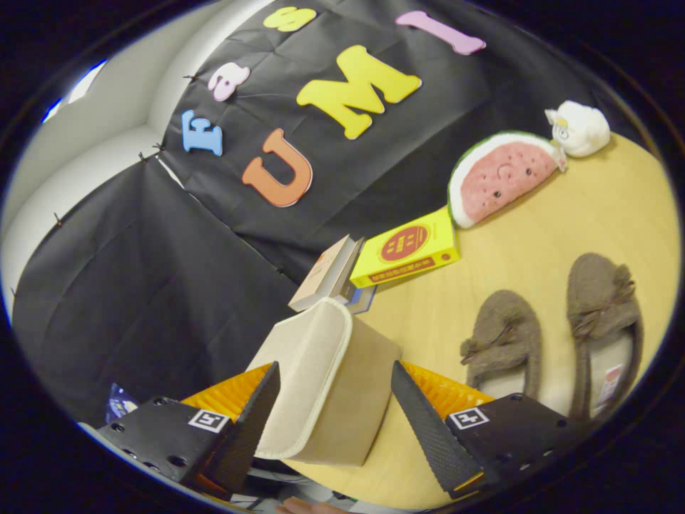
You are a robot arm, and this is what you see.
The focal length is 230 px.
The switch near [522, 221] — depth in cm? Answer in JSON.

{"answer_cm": null}

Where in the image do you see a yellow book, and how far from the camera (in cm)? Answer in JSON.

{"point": [407, 250], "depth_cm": 48.8}

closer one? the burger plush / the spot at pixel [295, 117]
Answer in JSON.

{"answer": null}

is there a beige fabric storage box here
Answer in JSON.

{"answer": true}

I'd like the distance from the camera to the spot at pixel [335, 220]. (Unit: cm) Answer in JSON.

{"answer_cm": 92.1}

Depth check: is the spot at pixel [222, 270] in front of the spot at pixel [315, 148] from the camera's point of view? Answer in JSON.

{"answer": false}

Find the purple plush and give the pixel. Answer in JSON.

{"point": null}

